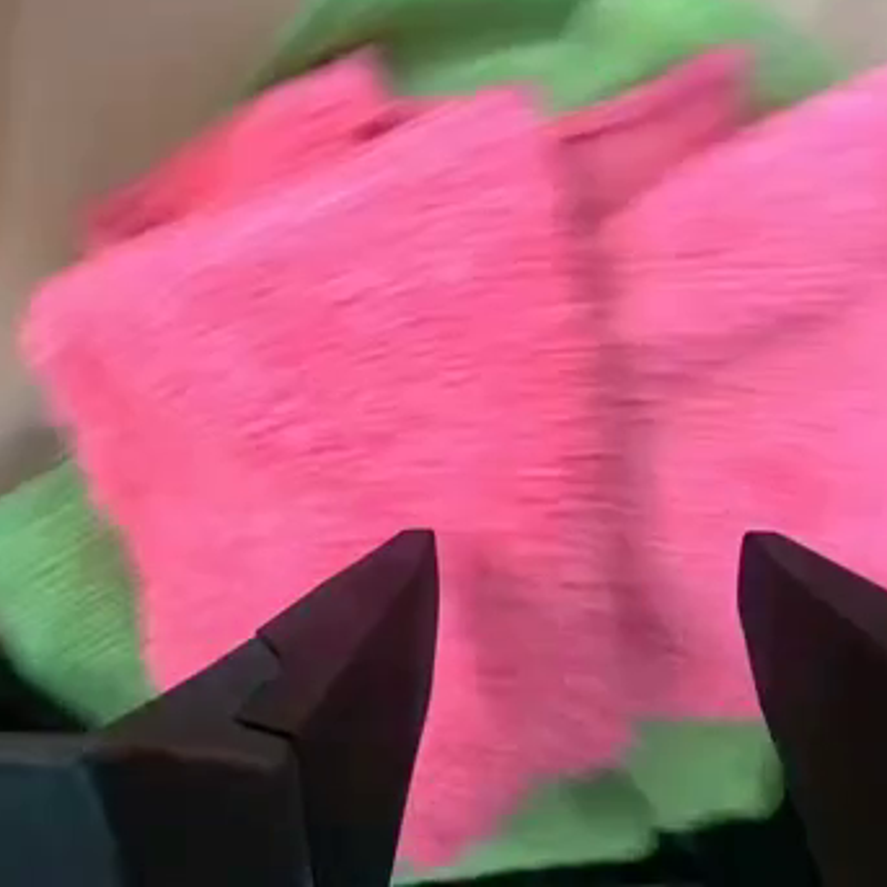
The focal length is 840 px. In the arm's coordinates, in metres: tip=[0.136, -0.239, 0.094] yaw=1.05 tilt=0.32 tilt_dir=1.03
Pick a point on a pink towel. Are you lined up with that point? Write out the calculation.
Pink towel: at (518, 373)
Where the gripper would land: (513, 468)
Offset right in the picture ≈ 0.001 m
Offset up in the picture ≈ 0.016 m
Picture right, in the arm's axes = (cos(yaw), sin(yaw)) = (cos(1.05), sin(1.05)) = (0.498, 0.867)
Picture up, in the arm's axes = (-sin(yaw), cos(yaw)) = (-0.867, 0.498)
Move = offset right * picture right + offset up * picture up = 0.001 * (0.498, 0.867) + 0.016 * (-0.867, 0.498) = (-0.013, 0.009) m
Target = tip + move = (0.136, -0.239) + (-0.013, 0.009) = (0.123, -0.230) m
Length of the move = sqrt((-0.013)^2 + 0.009^2) = 0.016 m
Lined up (within 0.02 m)? 0.016 < 0.02, so yes
